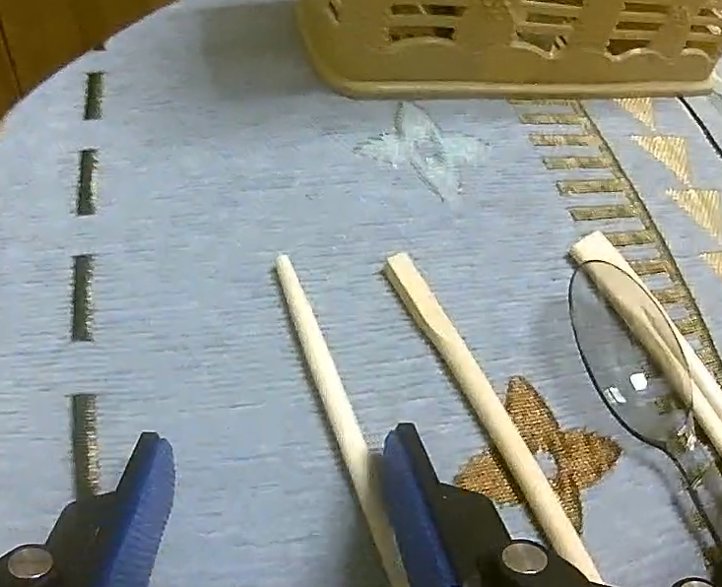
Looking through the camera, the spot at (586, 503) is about 13.0 centimetres away.
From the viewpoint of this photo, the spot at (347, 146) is 18.1 centimetres away.
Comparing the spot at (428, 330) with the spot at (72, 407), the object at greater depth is the spot at (428, 330).
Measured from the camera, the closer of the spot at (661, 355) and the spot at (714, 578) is the spot at (714, 578).
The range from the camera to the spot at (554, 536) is 12.3 centimetres.
